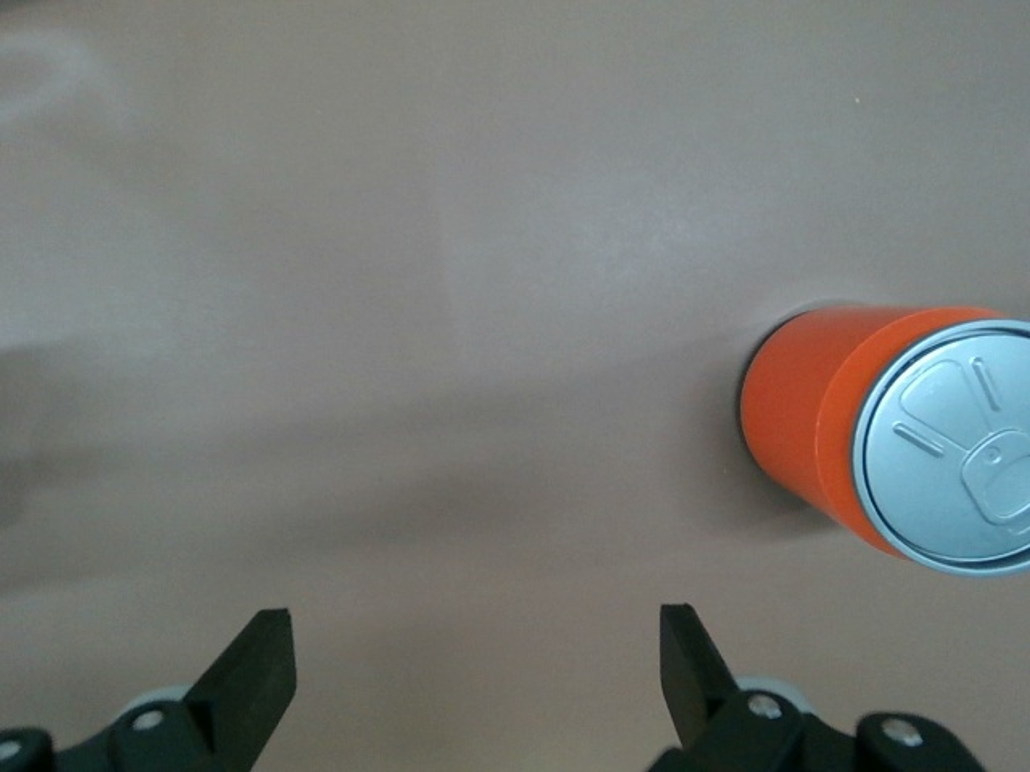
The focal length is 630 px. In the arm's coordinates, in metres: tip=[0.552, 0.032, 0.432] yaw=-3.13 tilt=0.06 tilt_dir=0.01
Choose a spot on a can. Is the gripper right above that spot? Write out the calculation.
Can: at (885, 414)
Where the gripper would land: (531, 397)
Offset right in the image ≈ 0.227 m
Offset up in the image ≈ 0.015 m (measured parallel to the ground, though from here the point appears below the landing spot)
Image right, in the arm's axes = (cos(yaw), sin(yaw)) = (cos(-3.13), sin(-3.13)) = (-1.000, -0.012)
Image up, in the arm's axes = (-sin(yaw), cos(yaw)) = (0.012, -1.000)
Move = offset right × image right + offset up × image up = 0.227 × (-1.000, -0.012) + 0.015 × (0.012, -1.000) = (-0.227, -0.018) m
Goal = tip + move = (0.552, 0.032) + (-0.227, -0.018) = (0.325, 0.014) m
Distance to move = √((-0.227)² + (-0.018)²) = 0.228 m
Lined up (within 0.02 m)? 0.228 ≥ 0.02, so no
